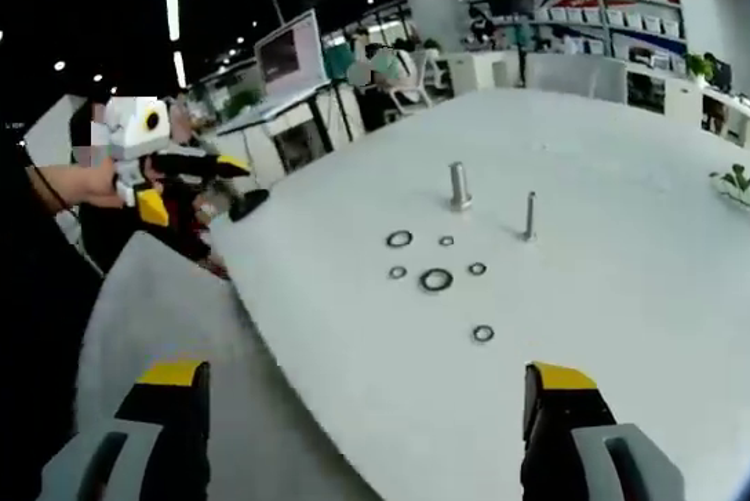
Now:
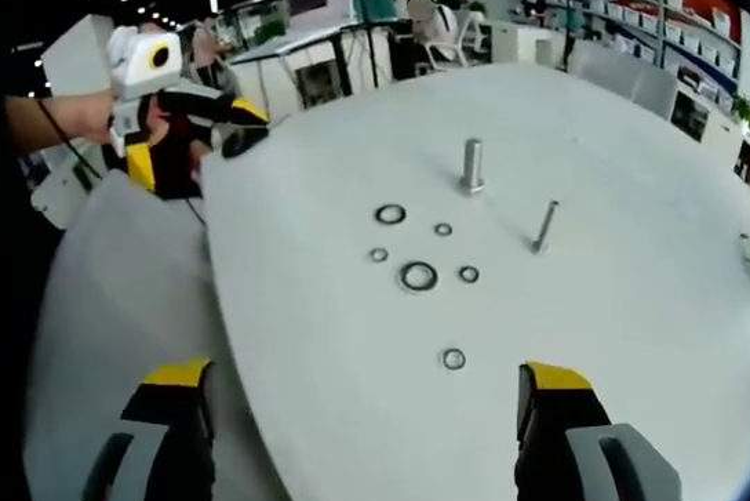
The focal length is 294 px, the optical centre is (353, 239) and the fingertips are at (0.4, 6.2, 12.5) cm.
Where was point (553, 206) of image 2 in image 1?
[531, 196]
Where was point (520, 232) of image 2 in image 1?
[511, 229]
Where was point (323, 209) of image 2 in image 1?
[337, 247]
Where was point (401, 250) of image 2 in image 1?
[416, 264]
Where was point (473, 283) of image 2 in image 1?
[482, 275]
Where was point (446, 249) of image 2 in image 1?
[452, 254]
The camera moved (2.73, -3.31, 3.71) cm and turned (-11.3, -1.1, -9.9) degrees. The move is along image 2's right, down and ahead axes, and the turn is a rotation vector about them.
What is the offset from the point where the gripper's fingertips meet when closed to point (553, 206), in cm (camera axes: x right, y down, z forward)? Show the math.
Same point in image 1: (531, 196)
Lens distortion: too large to triangulate
Depth ≈ 20.2 cm
Right of the camera ≈ 16.6 cm
Down from the camera ≈ -2.8 cm
Offset = (right, down, depth) - fingertips = (16.6, -2.8, 20.2) - (0.4, 6.2, 12.5) = (16.2, -9.0, 7.7) cm
Between the fingers? no
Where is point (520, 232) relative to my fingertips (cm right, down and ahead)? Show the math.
Same point in image 1: (511, 229)
Lens distortion: too large to triangulate
Depth ≈ 26.4 cm
Right of the camera ≈ 17.0 cm
Down from the camera ≈ -0.7 cm
Offset = (right, down, depth) - fingertips = (17.0, -0.7, 26.4) - (0.4, 6.2, 12.5) = (16.6, -6.9, 13.9) cm
Between the fingers? no
